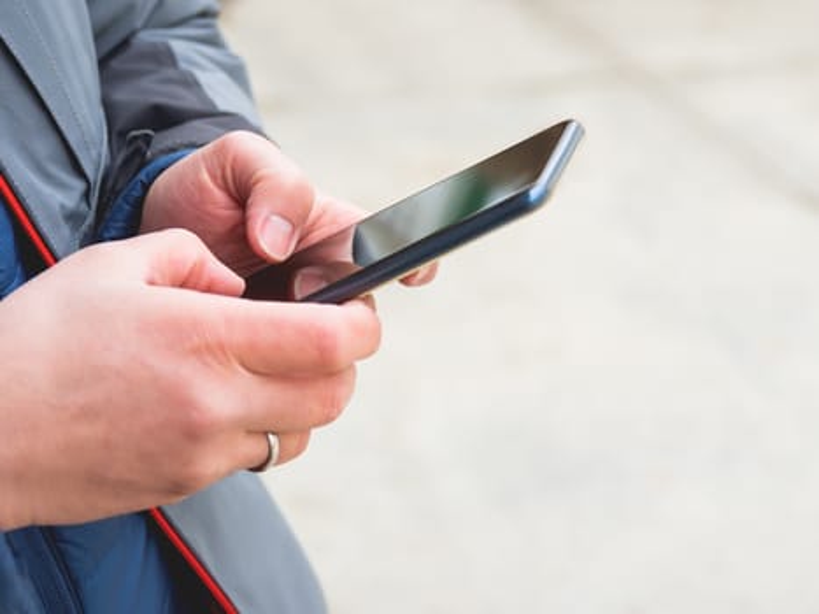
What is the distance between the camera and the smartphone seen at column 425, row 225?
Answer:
roughly 553mm
